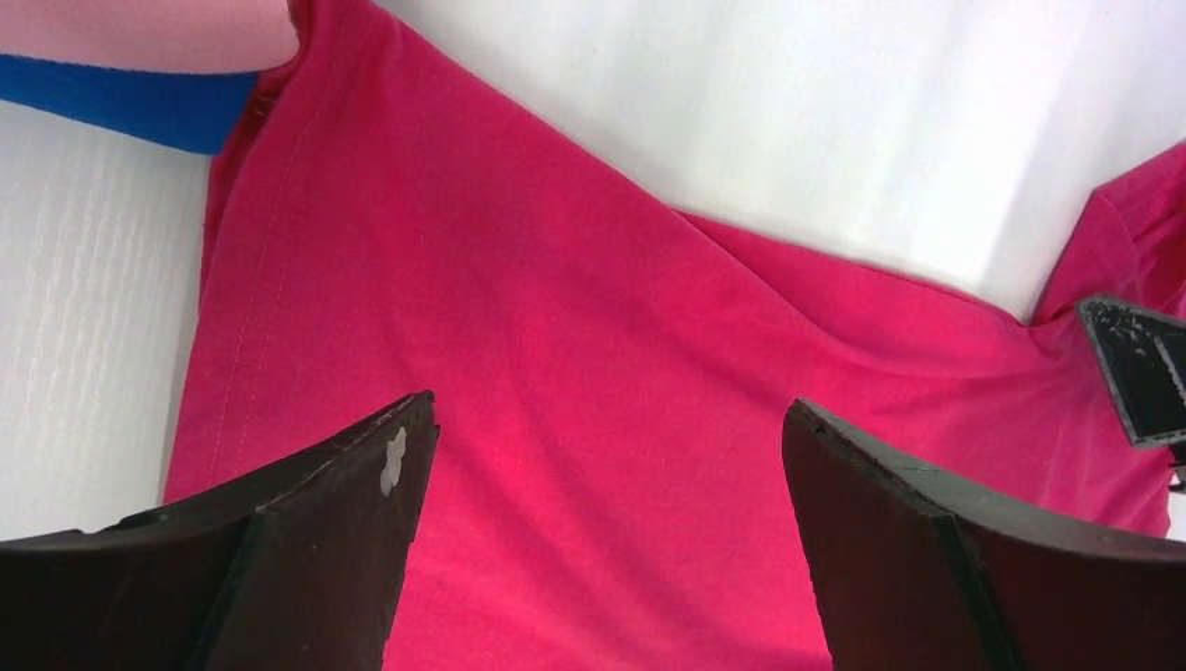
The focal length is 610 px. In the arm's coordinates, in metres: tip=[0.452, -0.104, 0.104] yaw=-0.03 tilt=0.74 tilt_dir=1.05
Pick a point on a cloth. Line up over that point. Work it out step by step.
Cloth: pixel (438, 257)
Spot straight below the gripper: (515, 340)
Gap right in the picture: about -0.026 m
Gap up in the picture: about 0.031 m
Picture right, in the arm's axes = (cos(yaw), sin(yaw)) = (cos(-0.03), sin(-0.03)) = (1.000, -0.030)
Picture up, in the arm's axes = (-sin(yaw), cos(yaw)) = (0.030, 1.000)
Move = gap right * picture right + gap up * picture up = -0.026 * (1.000, -0.030) + 0.031 * (0.030, 1.000) = (-0.025, 0.032) m
Target = tip + move = (0.452, -0.104) + (-0.025, 0.032) = (0.427, -0.072) m
Distance to move = sqrt((-0.025)^2 + 0.032^2) = 0.041 m
Lined up to begin with (within 0.02 m)? 0.041 >= 0.02, so no
